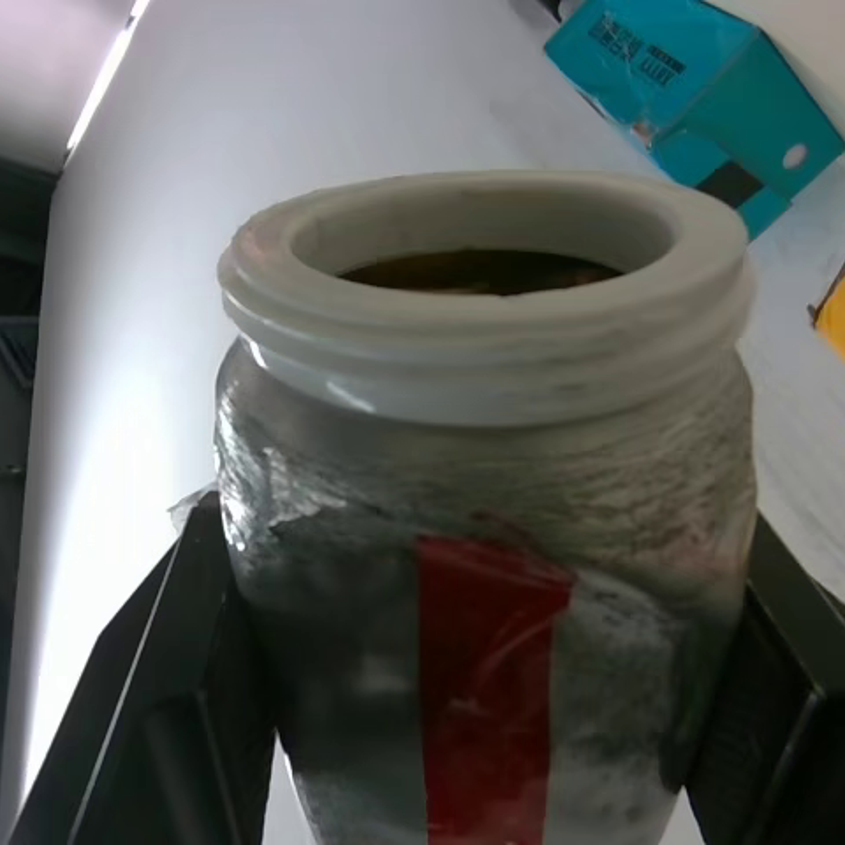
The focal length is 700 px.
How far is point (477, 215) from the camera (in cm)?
7.0
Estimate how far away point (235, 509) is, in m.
0.066
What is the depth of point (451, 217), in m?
0.070
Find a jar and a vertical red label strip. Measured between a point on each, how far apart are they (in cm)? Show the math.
Jar: pixel (488, 497), depth ≈ 5.5 cm
Vertical red label strip: pixel (500, 801), depth ≈ 6.7 cm
Difference across the image ≈ 3.1 cm
Depth difference = 6.7 - 5.5 = 1.2 cm
Straight-line distance = √(difference across the image² + depth difference²) = √(3.1² + 1.2²) = 3.3 cm
